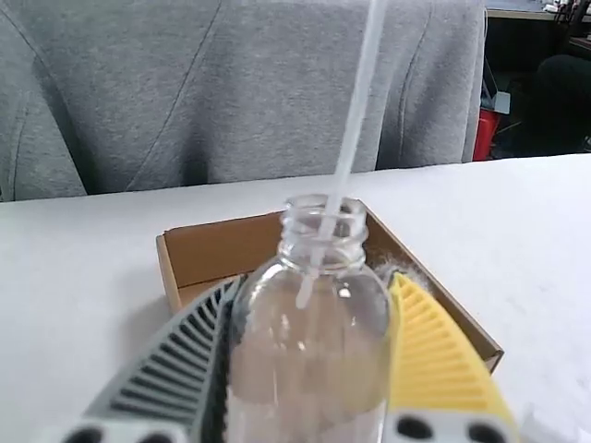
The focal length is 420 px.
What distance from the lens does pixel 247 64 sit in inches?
15.61

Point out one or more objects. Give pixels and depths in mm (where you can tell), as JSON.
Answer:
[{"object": "clear bottle", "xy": [309, 342]}, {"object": "open cardboard box", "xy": [223, 244], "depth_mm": 322}, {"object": "white table", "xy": [75, 278], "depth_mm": 362}]

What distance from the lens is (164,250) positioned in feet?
0.974

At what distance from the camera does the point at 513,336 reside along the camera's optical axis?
325 mm

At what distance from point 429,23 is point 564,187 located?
0.899ft

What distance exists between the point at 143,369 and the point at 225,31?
356 mm

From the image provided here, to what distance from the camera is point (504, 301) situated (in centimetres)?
35.8

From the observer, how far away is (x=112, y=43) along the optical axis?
1.212 ft

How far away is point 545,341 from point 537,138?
1.525 metres

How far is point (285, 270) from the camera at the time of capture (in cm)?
10.1

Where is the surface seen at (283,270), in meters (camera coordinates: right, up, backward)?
(-0.003, -0.012, -0.102)

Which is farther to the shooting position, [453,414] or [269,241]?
[269,241]

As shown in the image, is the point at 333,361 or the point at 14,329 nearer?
the point at 333,361

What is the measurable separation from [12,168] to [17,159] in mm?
12

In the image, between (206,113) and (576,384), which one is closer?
(576,384)

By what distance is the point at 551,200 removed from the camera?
0.500m

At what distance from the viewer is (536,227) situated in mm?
453

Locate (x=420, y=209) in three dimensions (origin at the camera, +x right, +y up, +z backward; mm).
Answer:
(142, 15, -478)
